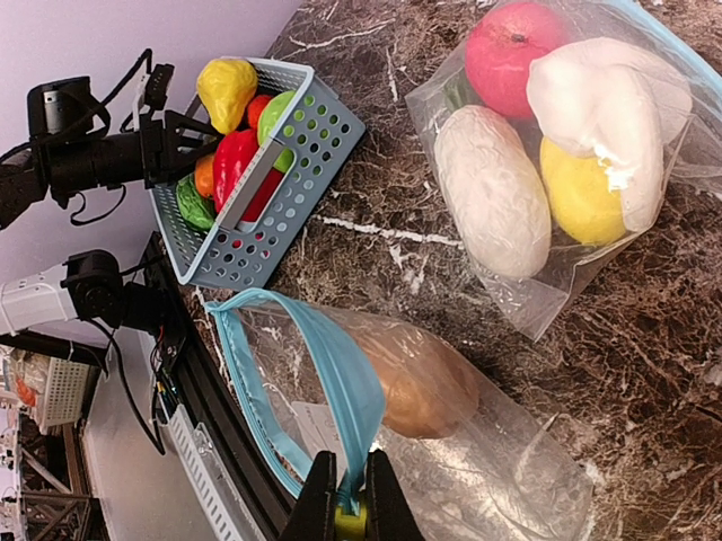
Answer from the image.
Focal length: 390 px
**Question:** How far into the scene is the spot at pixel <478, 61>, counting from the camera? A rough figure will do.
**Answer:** 20 centimeters.

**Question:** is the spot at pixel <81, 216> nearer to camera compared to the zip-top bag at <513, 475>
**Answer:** no

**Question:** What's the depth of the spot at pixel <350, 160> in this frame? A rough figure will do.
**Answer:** I'd say 34 centimeters.

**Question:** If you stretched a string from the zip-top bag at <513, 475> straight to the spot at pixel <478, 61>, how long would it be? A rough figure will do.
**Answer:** About 24 centimeters apart.

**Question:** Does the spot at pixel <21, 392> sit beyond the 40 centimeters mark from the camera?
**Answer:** yes

